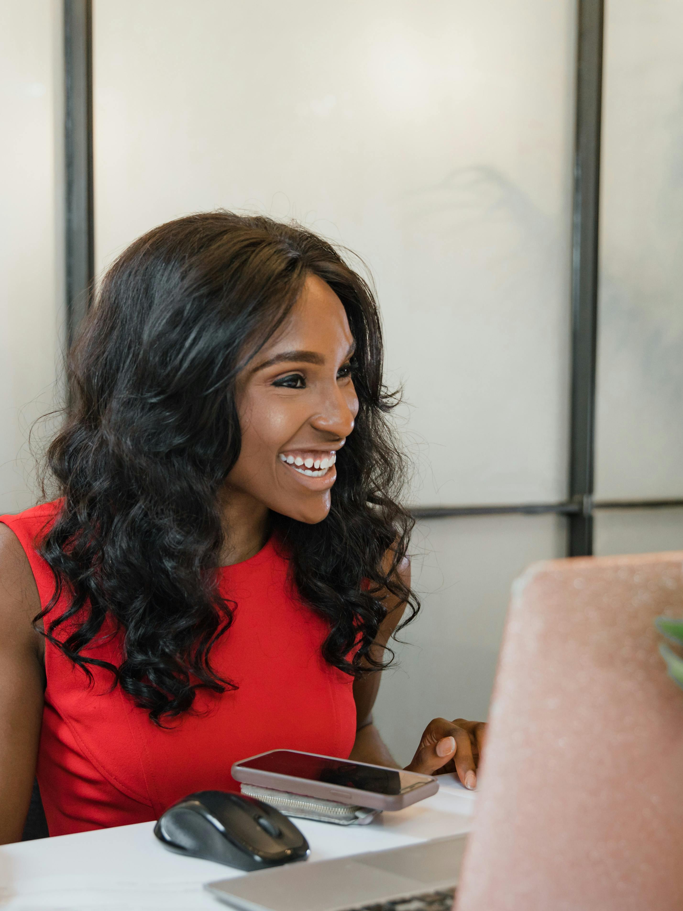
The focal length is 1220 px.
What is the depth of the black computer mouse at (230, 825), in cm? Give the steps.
Edge pixels: (164, 812), (308, 852)
True size ≈ 12.6 cm
Apparent size = √((308 - 164)² + (852 - 812)²) = 149 px
Distance = focal length × true size / apparent size = 1220 × 12.6 / 149 = 103.2 cm
